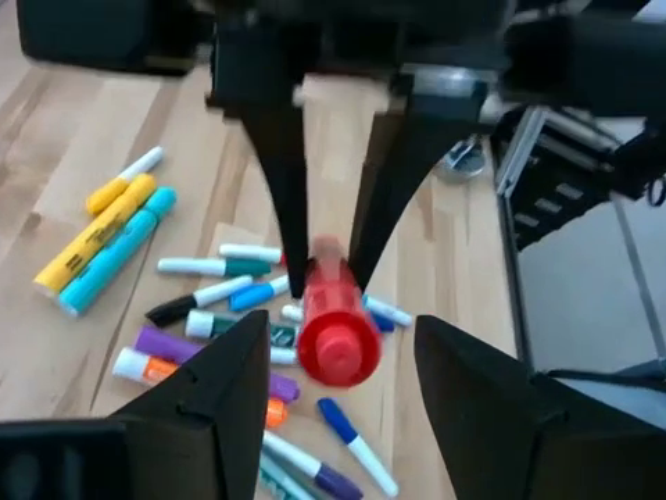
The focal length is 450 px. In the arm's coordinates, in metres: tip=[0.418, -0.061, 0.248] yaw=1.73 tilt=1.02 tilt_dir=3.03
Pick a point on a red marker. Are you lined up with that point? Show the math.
Red marker: pixel (339, 340)
Going straight down, the gripper lands at: (349, 332)
Offset right in the picture ≈ -0.008 m
Offset up in the picture ≈ -0.009 m
Picture right, in the arm's axes = (cos(yaw), sin(yaw)) = (cos(1.73), sin(1.73)) = (-0.159, 0.987)
Picture up, in the arm's axes = (-sin(yaw), cos(yaw)) = (-0.987, -0.159)
Move = offset right × picture right + offset up × picture up = -0.008 × (-0.159, 0.987) + (-0.009) × (-0.987, -0.159) = (0.010, -0.006) m
Goal = tip + move = (0.418, -0.061) + (0.010, -0.006) = (0.428, -0.067) m
Length of the move = √(0.010² + (-0.006)²) = 0.012 m
Lined up (within 0.02 m)? 0.012 < 0.02, so yes
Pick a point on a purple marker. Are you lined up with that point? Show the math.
Purple marker: pixel (157, 342)
Going straight down, the gripper lands at: (349, 332)
Offset right in the picture ≈ -0.030 m
Offset up in the picture ≈ 0.078 m, after correcting for the viewing angle (in raw pixels, the point is below the landing spot)
Picture right, in the arm's axes = (cos(yaw), sin(yaw)) = (cos(1.73), sin(1.73)) = (-0.159, 0.987)
Picture up, in the arm's axes = (-sin(yaw), cos(yaw)) = (-0.987, -0.159)
Move = offset right × picture right + offset up × picture up = -0.030 × (-0.159, 0.987) + 0.078 × (-0.987, -0.159) = (-0.072, -0.042) m
Goal = tip + move = (0.418, -0.061) + (-0.072, -0.042) = (0.346, -0.103) m
Length of the move = √((-0.072)² + (-0.042)²) = 0.083 m
Lined up (within 0.02 m)? 0.083 ≥ 0.02, so no
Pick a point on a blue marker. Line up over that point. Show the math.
Blue marker: pixel (77, 297)
Going straight down, the gripper lands at: (349, 332)
Offset right in the picture ≈ -0.086 m
Offset up in the picture ≈ 0.098 m
Picture right, in the arm's axes = (cos(yaw), sin(yaw)) = (cos(1.73), sin(1.73)) = (-0.159, 0.987)
Picture up, in the arm's axes = (-sin(yaw), cos(yaw)) = (-0.987, -0.159)
Move = offset right × picture right + offset up × picture up = -0.086 × (-0.159, 0.987) + 0.098 × (-0.987, -0.159) = (-0.083, -0.100) m
Goal = tip + move = (0.418, -0.061) + (-0.083, -0.100) = (0.335, -0.161) m
Length of the move = √((-0.083)² + (-0.100)²) = 0.130 m
Lined up before the move (within 0.02 m)? 0.130 ≥ 0.02, so no
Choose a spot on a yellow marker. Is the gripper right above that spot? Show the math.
Yellow marker: pixel (61, 270)
Going straight down, the gripper lands at: (349, 332)
Offset right in the picture ≈ -0.100 m
Offset up in the picture ≈ 0.115 m
Picture right, in the arm's axes = (cos(yaw), sin(yaw)) = (cos(1.73), sin(1.73)) = (-0.159, 0.987)
Picture up, in the arm's axes = (-sin(yaw), cos(yaw)) = (-0.987, -0.159)
Move = offset right × picture right + offset up × picture up = -0.100 × (-0.159, 0.987) + 0.115 × (-0.987, -0.159) = (-0.098, -0.117) m
Goal = tip + move = (0.418, -0.061) + (-0.098, -0.117) = (0.320, -0.178) m
Length of the move = √((-0.098)² + (-0.117)²) = 0.153 m
Lined up (within 0.02 m)? 0.153 ≥ 0.02, so no
